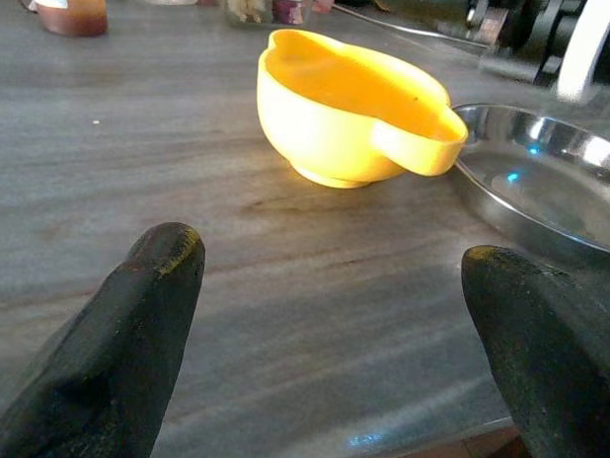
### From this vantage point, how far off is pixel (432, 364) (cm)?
15.2

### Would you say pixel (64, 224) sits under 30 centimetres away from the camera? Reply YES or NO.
YES

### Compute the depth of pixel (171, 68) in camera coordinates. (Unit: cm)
31.2

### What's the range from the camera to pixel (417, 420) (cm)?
13.6

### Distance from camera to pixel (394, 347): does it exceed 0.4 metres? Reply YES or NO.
NO

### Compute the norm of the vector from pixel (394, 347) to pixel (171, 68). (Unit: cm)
27.2

